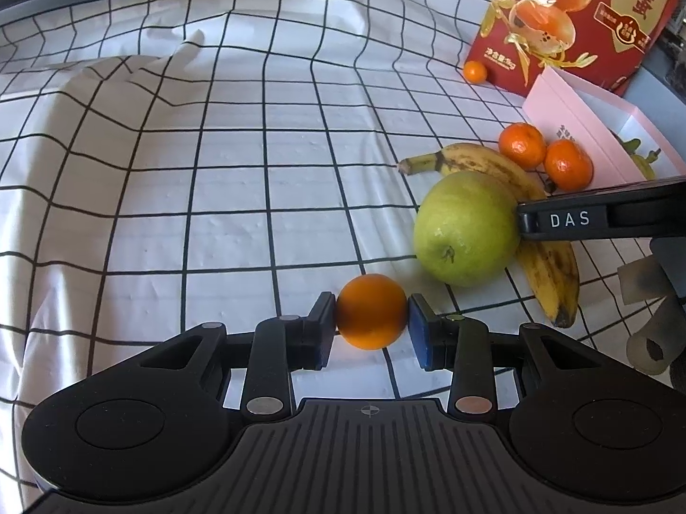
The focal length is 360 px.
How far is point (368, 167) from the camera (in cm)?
24.4
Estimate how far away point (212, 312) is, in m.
0.15
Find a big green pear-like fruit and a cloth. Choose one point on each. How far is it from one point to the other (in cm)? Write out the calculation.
Big green pear-like fruit: pixel (466, 226), depth ≈ 15.9 cm
Cloth: pixel (197, 145), depth ≈ 22.0 cm
Difference in the image plane ≈ 17.0 cm
Depth difference = 22.0 − 15.9 = 6.1 cm
Distance = √(difference in the image plane² + depth difference²) = √(17.0² + 6.1²) = 18.1 cm
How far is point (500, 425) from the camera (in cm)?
5.6
